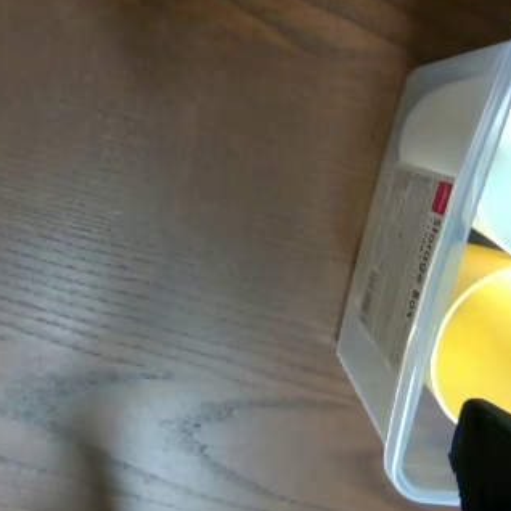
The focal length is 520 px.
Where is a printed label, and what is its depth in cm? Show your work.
Pixel: (416, 190)
Endpoints: (380, 350), (422, 172)
Size in the image = sqrt((422 - 380)^2 + (350 - 172)^2) = 183 px
Physical size ≈ 7.8 cm
Distance = focal length * physical size / size in the image = 520 * 7.8 / 183 = 22.2 cm
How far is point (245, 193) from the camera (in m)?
0.267
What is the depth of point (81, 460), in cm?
30.0
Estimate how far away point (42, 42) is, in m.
0.239
